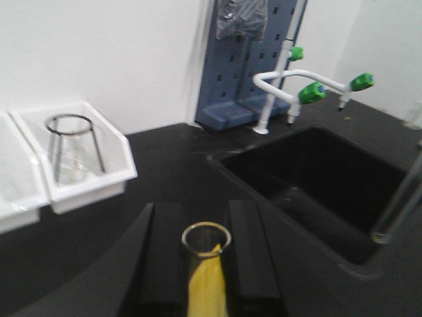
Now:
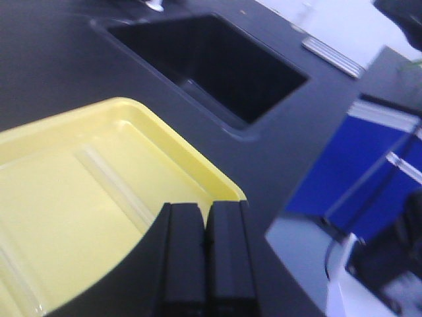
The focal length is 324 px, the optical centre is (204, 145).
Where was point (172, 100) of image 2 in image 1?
[284, 234]
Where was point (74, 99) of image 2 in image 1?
hidden
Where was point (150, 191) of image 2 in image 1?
out of view
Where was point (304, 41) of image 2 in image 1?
[420, 140]
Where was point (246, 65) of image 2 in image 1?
[357, 172]
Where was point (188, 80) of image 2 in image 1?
[293, 188]
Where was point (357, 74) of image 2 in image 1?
out of view
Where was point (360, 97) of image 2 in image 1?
out of view
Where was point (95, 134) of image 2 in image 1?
hidden
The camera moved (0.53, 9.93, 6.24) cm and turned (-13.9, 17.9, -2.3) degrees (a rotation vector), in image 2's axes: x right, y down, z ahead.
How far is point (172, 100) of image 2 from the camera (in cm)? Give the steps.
Same point in image 1: (284, 234)
Lens distortion: small
With the camera's turn undone = (284, 234) rotated by (13.9, -17.9, 2.3) degrees = (178, 152)
Disparity in y = 152 − 100 = 52 px
Pixels from centre = 152 − 145 = 7 px
Depth = (focal length × move down − pixels from centre × move ahead) ÷ disparity = (324 × 9.93 − 7 × 6.24) ÷ 52 = (3217.32 − 43.68) ÷ 52 = 3173.64 ÷ 52 = 61.0 cm
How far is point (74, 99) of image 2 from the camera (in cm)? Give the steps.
Same point in image 1: hidden, so can't triangulate
Estimated depth ≈ 51.6 cm
